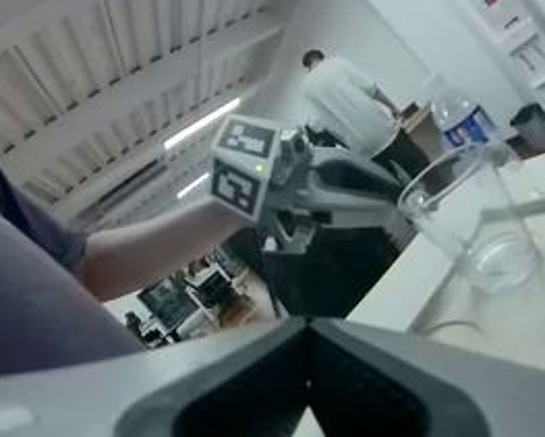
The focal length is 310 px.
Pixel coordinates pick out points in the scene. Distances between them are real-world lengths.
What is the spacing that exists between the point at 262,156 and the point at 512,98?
2566 mm

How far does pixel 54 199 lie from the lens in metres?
3.825

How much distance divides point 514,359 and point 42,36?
277.6cm

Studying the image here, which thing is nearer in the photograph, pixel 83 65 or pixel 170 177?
pixel 83 65

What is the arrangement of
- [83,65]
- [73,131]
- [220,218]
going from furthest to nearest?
1. [73,131]
2. [83,65]
3. [220,218]

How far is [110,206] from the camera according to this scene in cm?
429.7

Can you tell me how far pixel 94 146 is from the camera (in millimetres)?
3452

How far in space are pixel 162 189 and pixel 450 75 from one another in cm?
400.0

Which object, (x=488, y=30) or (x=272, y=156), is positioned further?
(x=488, y=30)

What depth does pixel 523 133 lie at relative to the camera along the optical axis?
5.779 feet

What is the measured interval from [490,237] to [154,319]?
16.495ft

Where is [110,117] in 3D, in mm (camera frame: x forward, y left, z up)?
(2833, 1613, 947)

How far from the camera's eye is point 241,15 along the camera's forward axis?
10.326ft

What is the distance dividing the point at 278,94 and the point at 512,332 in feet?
14.769

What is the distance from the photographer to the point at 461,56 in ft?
6.443

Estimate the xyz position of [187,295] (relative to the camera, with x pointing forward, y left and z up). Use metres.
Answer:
(4.735, 1.286, -1.169)

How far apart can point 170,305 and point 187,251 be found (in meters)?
4.669

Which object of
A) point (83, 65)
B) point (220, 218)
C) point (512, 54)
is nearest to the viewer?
point (220, 218)

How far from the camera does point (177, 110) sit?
4106mm

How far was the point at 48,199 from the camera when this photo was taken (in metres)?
3.704

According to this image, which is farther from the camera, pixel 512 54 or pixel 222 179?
pixel 512 54

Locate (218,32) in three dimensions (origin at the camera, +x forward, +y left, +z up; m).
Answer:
(3.132, 0.660, 2.076)

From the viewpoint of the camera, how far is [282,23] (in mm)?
3311
